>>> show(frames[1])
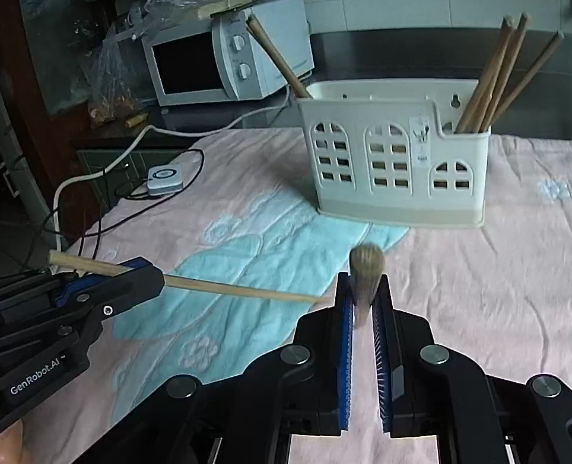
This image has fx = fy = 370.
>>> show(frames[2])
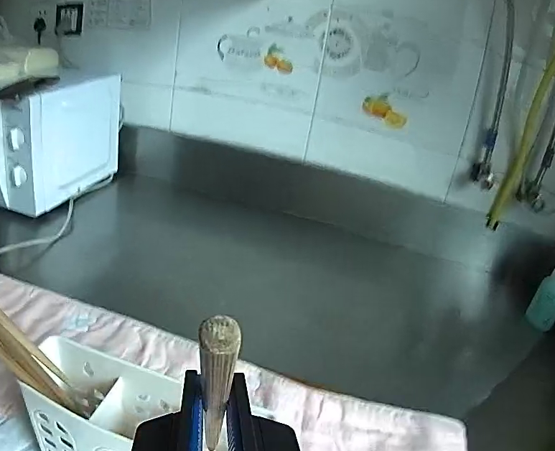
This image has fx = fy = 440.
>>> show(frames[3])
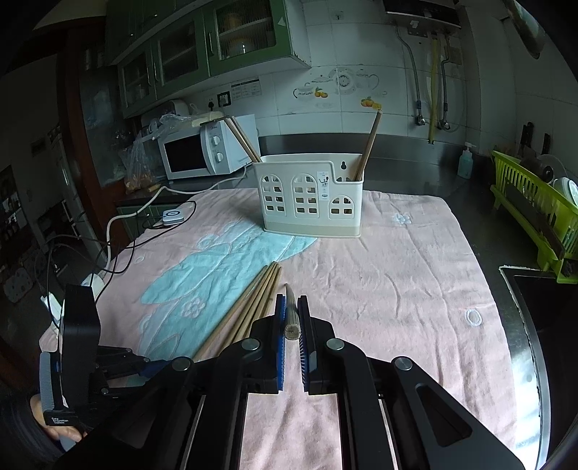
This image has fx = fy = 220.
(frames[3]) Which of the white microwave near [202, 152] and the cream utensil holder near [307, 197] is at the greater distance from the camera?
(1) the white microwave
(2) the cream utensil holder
(1) the white microwave
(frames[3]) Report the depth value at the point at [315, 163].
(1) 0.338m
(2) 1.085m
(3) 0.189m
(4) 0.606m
(1) 0.338m
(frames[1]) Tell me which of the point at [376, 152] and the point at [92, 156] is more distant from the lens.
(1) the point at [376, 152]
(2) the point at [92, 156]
(2) the point at [92, 156]
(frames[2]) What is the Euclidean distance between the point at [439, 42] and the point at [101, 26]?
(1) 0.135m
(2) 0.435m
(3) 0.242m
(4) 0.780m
(4) 0.780m
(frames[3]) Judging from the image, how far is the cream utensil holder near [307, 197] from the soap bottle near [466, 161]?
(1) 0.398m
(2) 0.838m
(2) 0.838m
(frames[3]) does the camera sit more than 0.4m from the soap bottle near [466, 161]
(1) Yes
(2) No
(1) Yes
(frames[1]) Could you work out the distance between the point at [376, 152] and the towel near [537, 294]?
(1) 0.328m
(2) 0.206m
(2) 0.206m
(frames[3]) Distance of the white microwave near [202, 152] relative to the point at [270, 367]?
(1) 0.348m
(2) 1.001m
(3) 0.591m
(2) 1.001m
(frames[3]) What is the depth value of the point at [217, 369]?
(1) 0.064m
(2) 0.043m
(1) 0.064m
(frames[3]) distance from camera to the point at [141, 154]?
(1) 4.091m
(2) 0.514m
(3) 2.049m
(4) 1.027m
(4) 1.027m
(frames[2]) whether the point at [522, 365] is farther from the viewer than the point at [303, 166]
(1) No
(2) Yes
(1) No
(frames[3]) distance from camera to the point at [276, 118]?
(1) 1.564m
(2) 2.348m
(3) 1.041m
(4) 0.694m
(3) 1.041m
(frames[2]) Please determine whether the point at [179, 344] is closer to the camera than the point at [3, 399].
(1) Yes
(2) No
(2) No
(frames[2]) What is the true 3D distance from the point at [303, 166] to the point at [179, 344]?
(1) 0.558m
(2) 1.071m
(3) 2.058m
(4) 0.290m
(1) 0.558m
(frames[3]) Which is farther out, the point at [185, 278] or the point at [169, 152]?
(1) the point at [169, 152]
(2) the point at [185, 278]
(1) the point at [169, 152]
